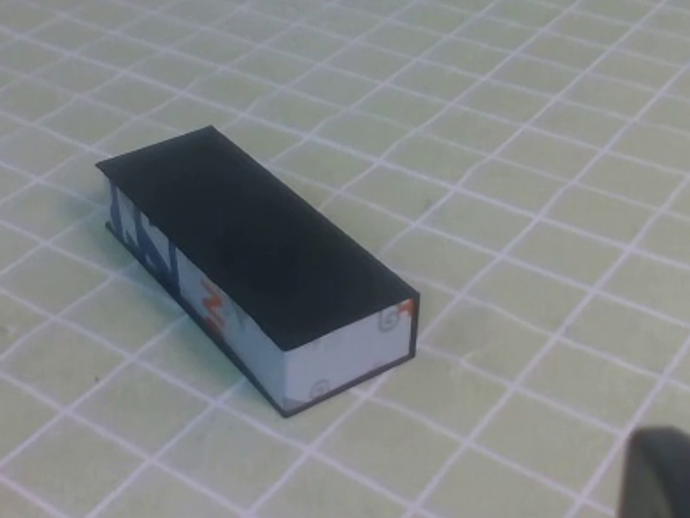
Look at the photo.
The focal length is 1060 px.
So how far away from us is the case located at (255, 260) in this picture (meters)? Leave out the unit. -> 0.447
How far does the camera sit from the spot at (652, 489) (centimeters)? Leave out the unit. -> 10.1
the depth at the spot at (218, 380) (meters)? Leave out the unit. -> 0.439
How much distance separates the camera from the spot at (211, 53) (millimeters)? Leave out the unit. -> 683
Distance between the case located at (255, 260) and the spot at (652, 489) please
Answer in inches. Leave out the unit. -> 13.9
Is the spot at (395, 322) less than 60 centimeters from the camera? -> Yes
